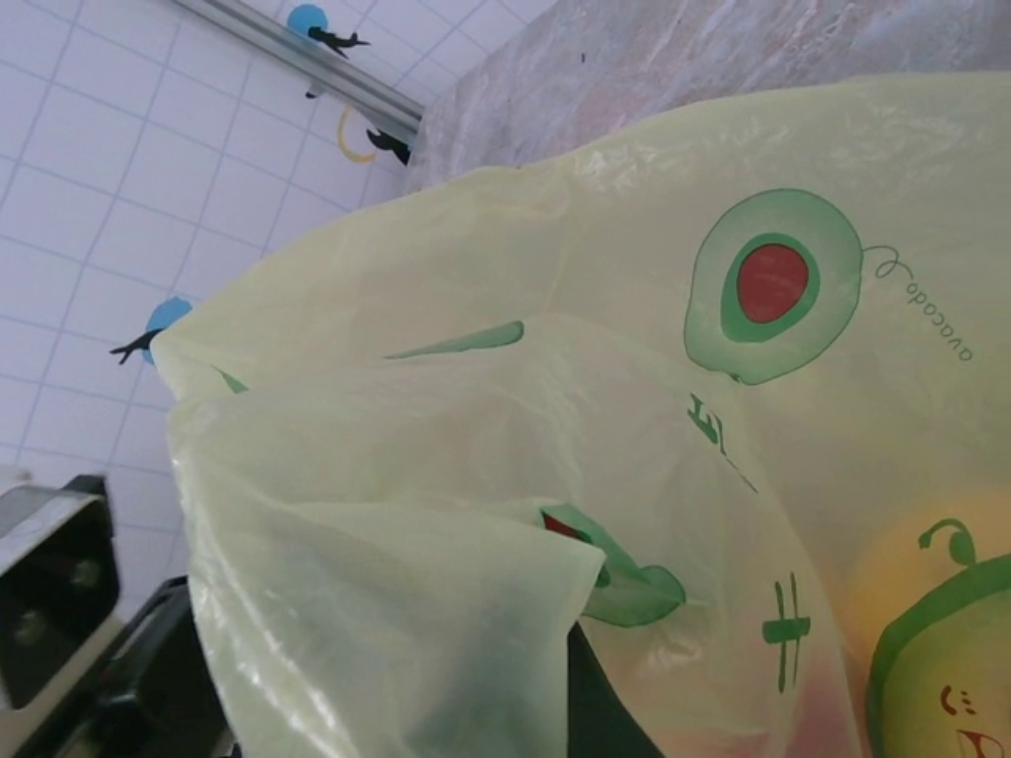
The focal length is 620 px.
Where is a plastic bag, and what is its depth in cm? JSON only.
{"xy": [738, 322], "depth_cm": 24.5}
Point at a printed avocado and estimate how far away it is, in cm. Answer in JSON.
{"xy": [774, 299], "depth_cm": 23.8}
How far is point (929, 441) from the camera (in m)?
0.203
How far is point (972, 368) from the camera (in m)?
0.197
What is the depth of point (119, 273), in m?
0.678
